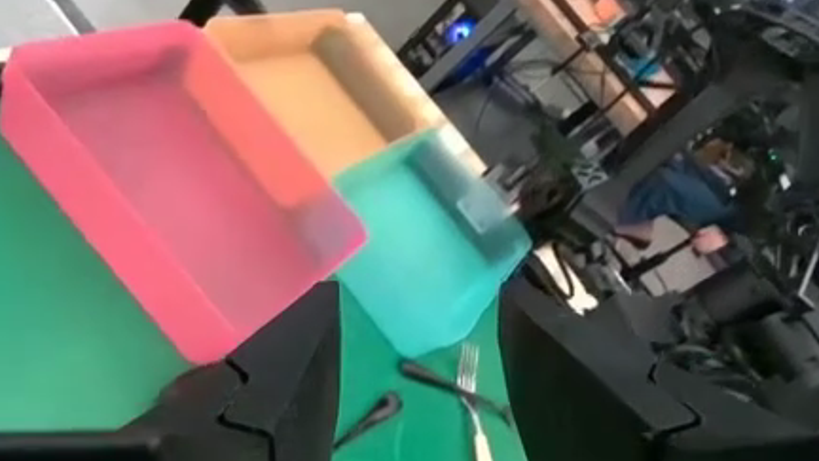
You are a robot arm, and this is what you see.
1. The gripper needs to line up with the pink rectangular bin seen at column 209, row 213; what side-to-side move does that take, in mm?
143 millimetres left
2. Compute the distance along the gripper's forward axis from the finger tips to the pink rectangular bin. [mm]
390 millimetres
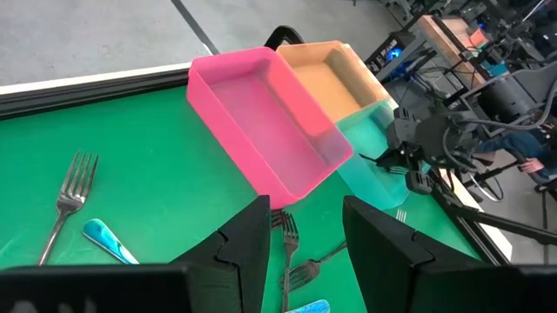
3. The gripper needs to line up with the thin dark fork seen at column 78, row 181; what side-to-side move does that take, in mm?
234 millimetres left
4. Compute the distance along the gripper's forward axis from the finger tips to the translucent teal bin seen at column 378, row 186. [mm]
352 millimetres
